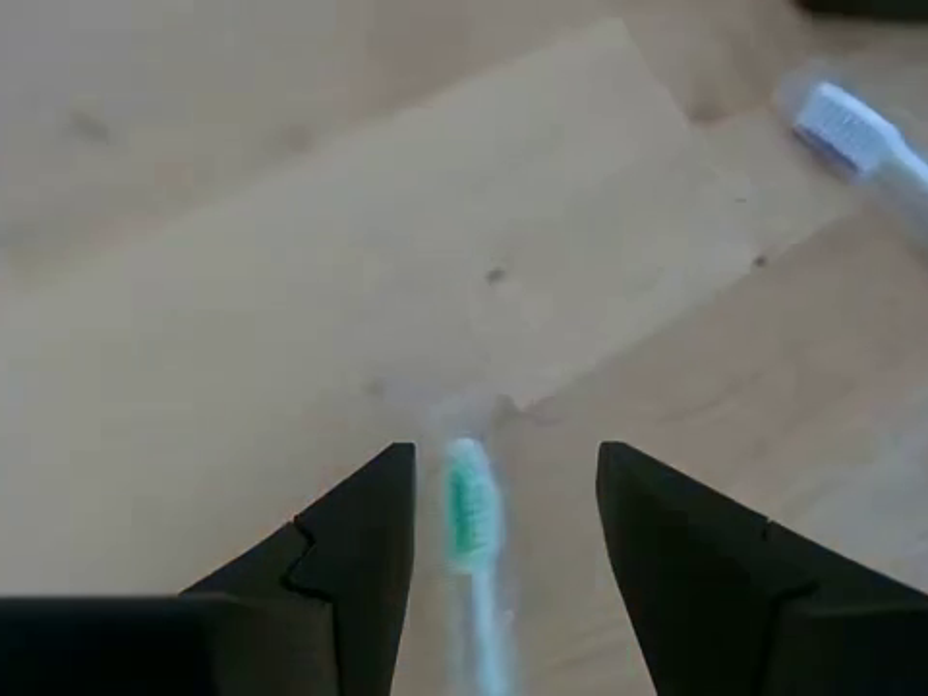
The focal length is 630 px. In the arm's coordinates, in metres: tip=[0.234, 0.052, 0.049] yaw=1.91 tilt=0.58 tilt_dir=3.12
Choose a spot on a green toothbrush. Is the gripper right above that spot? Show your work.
Green toothbrush: pixel (470, 521)
Going straight down, the gripper lands at: (438, 467)
Offset right in the image ≈ 0.008 m
Offset up in the image ≈ -0.013 m
Image right, in the arm's axes = (cos(yaw), sin(yaw)) = (cos(1.91), sin(1.91)) = (-0.333, 0.943)
Image up, in the arm's axes = (-sin(yaw), cos(yaw)) = (-0.943, -0.333)
Move = offset right × image right + offset up × image up = 0.008 × (-0.333, 0.943) + (-0.013) × (-0.943, -0.333) = (0.010, 0.012) m
Target = tip + move = (0.234, 0.052) + (0.010, 0.012) = (0.244, 0.064) m
Distance to move = √(0.010² + 0.012²) = 0.016 m
Lined up (within 0.02 m)? 0.016 < 0.02, so yes
